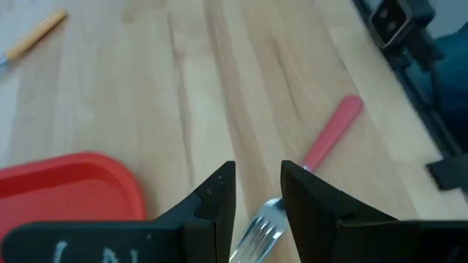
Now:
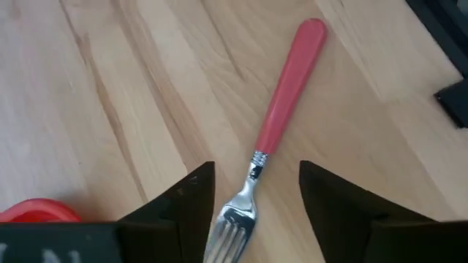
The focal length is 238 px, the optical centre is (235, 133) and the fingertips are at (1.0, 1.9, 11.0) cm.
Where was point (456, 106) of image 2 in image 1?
[440, 174]
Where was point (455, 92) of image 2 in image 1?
[439, 165]
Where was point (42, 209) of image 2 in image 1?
[100, 164]
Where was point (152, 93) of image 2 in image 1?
[224, 106]
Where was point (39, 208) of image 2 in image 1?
[96, 162]
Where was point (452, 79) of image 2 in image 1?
[436, 158]
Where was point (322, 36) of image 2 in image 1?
[358, 108]
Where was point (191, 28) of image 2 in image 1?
[267, 72]
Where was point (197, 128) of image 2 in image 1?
[255, 142]
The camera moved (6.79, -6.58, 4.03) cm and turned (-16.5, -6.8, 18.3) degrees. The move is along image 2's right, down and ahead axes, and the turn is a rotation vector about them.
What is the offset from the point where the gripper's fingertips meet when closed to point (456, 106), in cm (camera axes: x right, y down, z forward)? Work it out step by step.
In image 1: (440, 174)
Lens distortion: small
Without the rotation = (440, 174) rotated by (16.5, 6.8, -18.3) degrees = (495, 24)
Parallax in y = 24 − 106 = -82 px
Pixels from centre = 24 − 133 = -109 px
Depth = (focal length × move down − pixels from centre × move ahead) ÷ parallax = (238 × (-6.58) − (-109) × 4.03) ÷ (-82) = (-1566.04 − (-439.27)) ÷ (-82) = -1126.77 ÷ (-82) = 13.7 cm
Right of the camera ≈ 12.9 cm
Down from the camera ≈ -1.6 cm
From the fingertips = (right, down, depth) − fingertips = (12.9, -1.6, 13.7) − (1.0, 1.9, 11.0) = (11.9, -3.5, 2.7) cm
Between the fingers? no
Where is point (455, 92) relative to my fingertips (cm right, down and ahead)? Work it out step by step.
In image 1: (439, 165)
Lens distortion: small
Without the rotation = (439, 165) rotated by (16.5, 6.8, -18.3) degrees = (493, 14)
Parallax in y = 14 − 92 = -78 px
Pixels from centre = 14 − 133 = -119 px
Depth = (focal length × move down − pixels from centre × move ahead) ÷ parallax = (238 × (-6.58) − (-119) × 4.03) ÷ (-78) = (-1566.04 − (-479.57)) ÷ (-78) = -1086.47 ÷ (-78) = 13.9 cm
Right of the camera ≈ 13.1 cm
Down from the camera ≈ -2.5 cm
From the fingertips = (right, down, depth) − fingertips = (13.1, -2.5, 13.9) − (1.0, 1.9, 11.0) = (12.1, -4.4, 2.9) cm
Between the fingers? no
